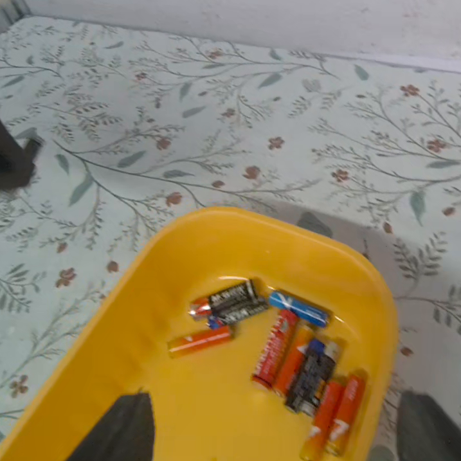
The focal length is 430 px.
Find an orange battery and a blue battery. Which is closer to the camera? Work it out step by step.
Orange battery: pixel (314, 445), depth ~ 24.8 cm
Blue battery: pixel (280, 300), depth ~ 30.7 cm
Compare the depths: 24.8 < 30.7
Closer to the camera: orange battery
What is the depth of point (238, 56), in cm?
53.0
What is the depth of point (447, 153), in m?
0.384
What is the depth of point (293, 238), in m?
0.279
